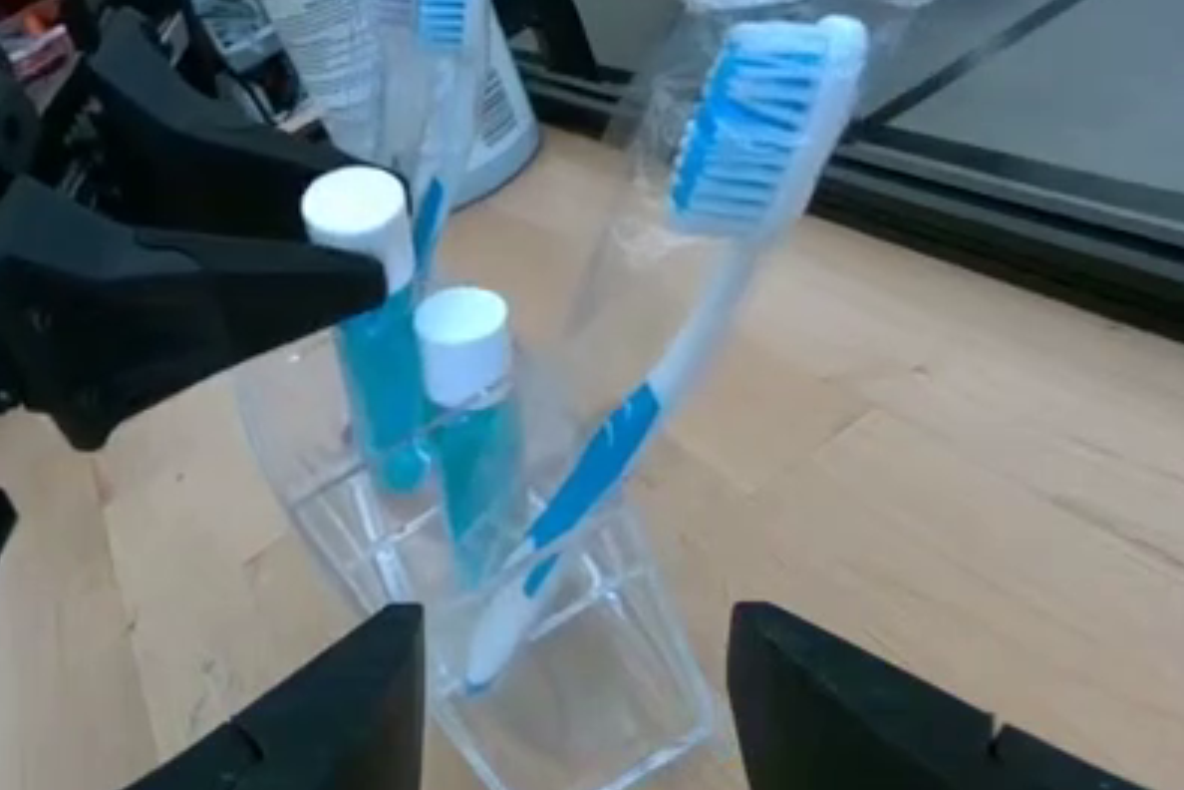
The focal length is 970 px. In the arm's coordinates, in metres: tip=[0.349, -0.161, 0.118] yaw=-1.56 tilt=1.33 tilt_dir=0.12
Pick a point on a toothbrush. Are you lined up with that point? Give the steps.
Toothbrush: pixel (766, 124)
Going straight down, the gripper lands: below the picture
Error right in the picture ≈ 0.040 m
Error up in the picture ≈ 0.046 m
Picture right, in the arm's axes = (cos(yaw), sin(yaw)) = (cos(-1.56), sin(-1.56)) = (0.011, -1.000)
Picture up, in the arm's axes = (-sin(yaw), cos(yaw)) = (1.000, 0.011)
Move = error right × picture right + error up × picture up = 0.040 × (0.011, -1.000) + 0.046 × (1.000, 0.011) = (0.046, -0.039) m
Goal = tip + move = (0.349, -0.161) + (0.046, -0.039) = (0.395, -0.200) m
Distance to move = √(0.046² + (-0.039)²) = 0.060 m
Lined up (within 0.02 m)? 0.060 ≥ 0.02, so no
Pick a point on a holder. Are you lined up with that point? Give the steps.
Holder: pixel (587, 713)
Going straight down, the gripper lands: below the picture
Error right in the picture ≈ -0.029 m
Error up in the picture ≈ 0.087 m
Picture right, in the arm's axes = (cos(yaw), sin(yaw)) = (cos(-1.56), sin(-1.56)) = (0.011, -1.000)
Picture up, in the arm's axes = (-sin(yaw), cos(yaw)) = (1.000, 0.011)
Move = error right × picture right + error up × picture up = -0.029 × (0.011, -1.000) + 0.087 × (1.000, 0.011) = (0.087, 0.030) m
Goal = tip + move = (0.349, -0.161) + (0.087, 0.030) = (0.436, -0.131) m
Distance to move = √(0.087² + 0.030²) = 0.092 m
Lined up (within 0.02 m)? 0.092 ≥ 0.02, so no
